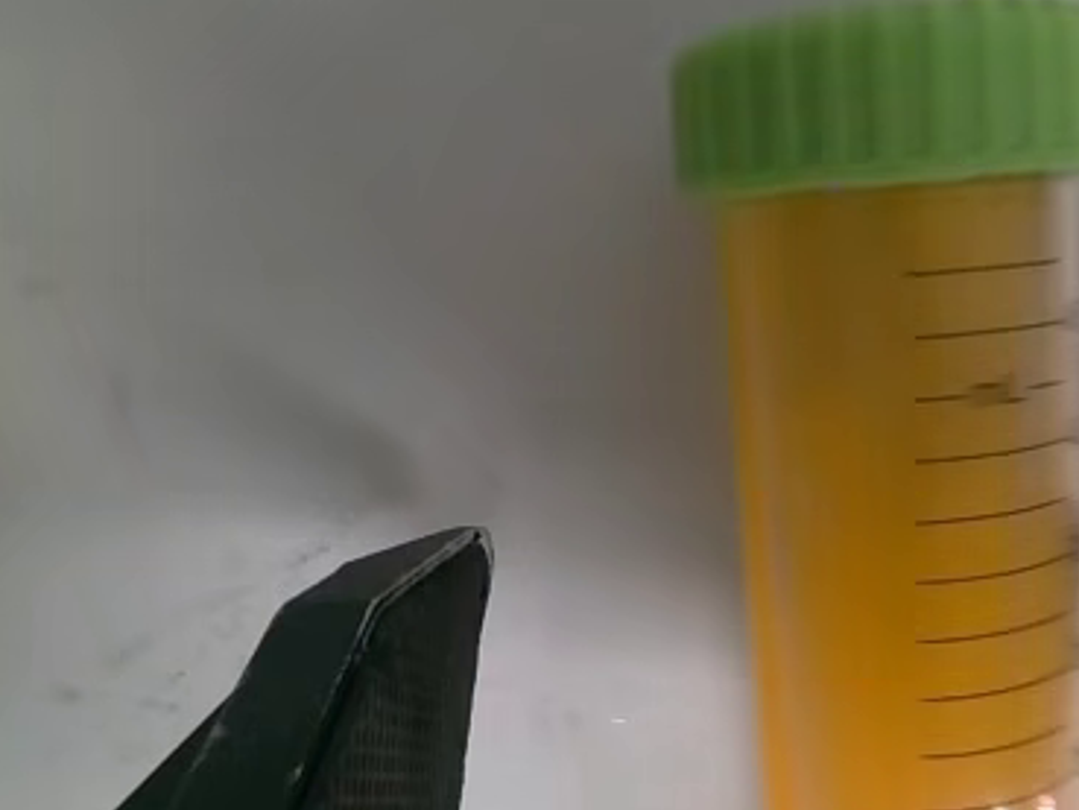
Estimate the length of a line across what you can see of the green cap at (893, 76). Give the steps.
Actual size ≈ 1.2 cm
Edges: (888, 4), (901, 182)
Size in pixels = sqrt((901 - 888)^2 + (182 - 4)^2) = 178 px
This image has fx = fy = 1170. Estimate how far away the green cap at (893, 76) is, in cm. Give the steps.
Depth = focal length * actual size / size in pixels = 1170 * 1.2 / 178 = 7.9 cm
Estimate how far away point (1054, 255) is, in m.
0.09
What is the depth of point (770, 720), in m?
0.10
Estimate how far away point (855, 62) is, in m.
0.08
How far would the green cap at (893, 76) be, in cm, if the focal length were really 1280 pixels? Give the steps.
Depth = focal length * actual size / size in pixels = 1280 * 1.2 / 178 = 8.6 cm
